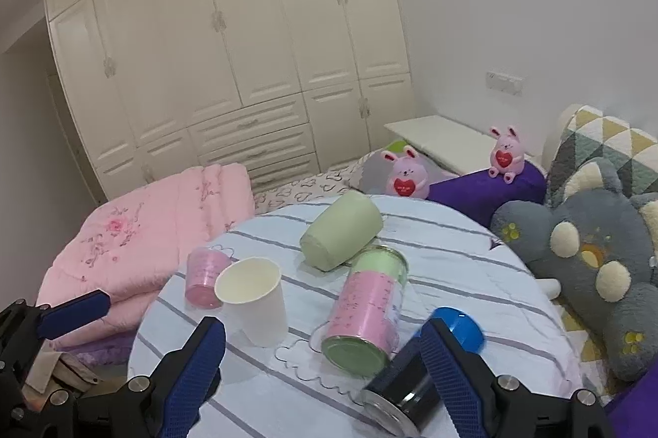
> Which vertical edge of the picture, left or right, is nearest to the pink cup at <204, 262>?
left
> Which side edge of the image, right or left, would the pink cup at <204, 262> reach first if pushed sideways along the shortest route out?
left
